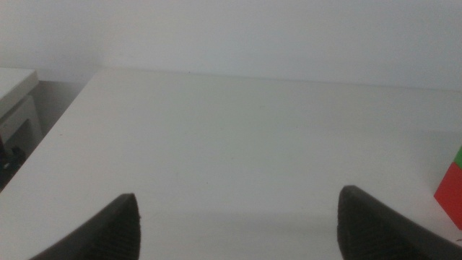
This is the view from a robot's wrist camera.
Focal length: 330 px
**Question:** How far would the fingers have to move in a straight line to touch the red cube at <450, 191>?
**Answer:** About 30.8 centimetres

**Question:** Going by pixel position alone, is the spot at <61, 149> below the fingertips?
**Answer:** No

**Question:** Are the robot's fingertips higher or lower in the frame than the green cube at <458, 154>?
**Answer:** Lower

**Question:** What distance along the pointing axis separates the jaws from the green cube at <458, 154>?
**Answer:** About 20.4 centimetres

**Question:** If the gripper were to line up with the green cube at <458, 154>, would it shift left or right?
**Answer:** Right

